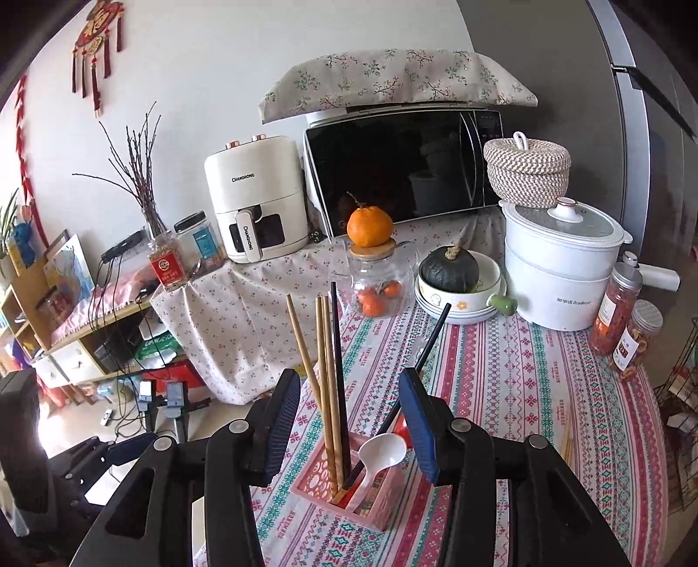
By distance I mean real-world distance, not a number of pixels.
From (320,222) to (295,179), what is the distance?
0.413 ft

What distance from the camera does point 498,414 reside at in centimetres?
29.0

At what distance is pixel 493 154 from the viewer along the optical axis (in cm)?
34.3

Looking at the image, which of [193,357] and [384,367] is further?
[193,357]

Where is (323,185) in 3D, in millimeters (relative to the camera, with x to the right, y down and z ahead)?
(-55, -239, 488)

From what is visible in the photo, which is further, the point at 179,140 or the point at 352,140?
the point at 179,140

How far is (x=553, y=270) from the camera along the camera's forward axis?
0.305 metres

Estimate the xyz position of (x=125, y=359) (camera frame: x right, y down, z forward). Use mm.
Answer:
(-826, 191, 713)

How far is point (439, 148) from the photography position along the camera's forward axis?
478 mm

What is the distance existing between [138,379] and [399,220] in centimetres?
102.4

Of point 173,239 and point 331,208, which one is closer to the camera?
point 331,208

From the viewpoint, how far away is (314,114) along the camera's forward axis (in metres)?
0.408

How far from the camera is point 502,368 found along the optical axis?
0.345 m

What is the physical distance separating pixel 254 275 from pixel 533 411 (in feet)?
2.043

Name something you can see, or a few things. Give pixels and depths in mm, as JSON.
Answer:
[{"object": "pink lattice utensil holder", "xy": [384, 502], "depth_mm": 179}, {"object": "white pot", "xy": [561, 271], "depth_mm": 296}, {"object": "white spoon", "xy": [382, 452], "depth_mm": 178}, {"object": "squash", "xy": [458, 279], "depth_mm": 404}]

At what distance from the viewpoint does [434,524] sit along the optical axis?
0.203 metres

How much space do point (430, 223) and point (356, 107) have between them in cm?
32.2

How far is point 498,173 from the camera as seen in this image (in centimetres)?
36.3
